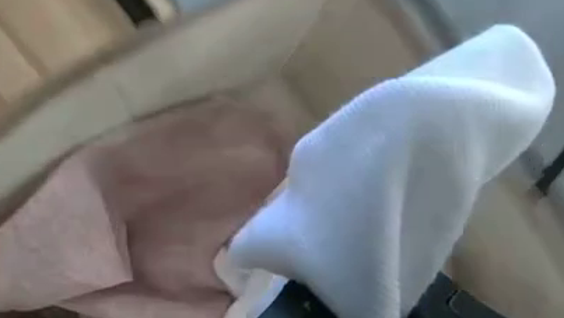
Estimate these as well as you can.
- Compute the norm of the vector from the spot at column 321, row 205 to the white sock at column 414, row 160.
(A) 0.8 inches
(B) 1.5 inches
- A
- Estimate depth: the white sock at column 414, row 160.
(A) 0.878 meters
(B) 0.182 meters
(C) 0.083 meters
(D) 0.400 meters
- C
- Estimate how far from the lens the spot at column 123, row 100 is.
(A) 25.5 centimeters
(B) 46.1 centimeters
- A
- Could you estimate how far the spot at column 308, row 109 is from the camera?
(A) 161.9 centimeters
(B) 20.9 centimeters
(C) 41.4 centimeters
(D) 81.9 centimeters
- C
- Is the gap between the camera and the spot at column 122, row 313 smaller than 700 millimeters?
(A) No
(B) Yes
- B
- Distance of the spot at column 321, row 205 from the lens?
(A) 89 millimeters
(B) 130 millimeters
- A
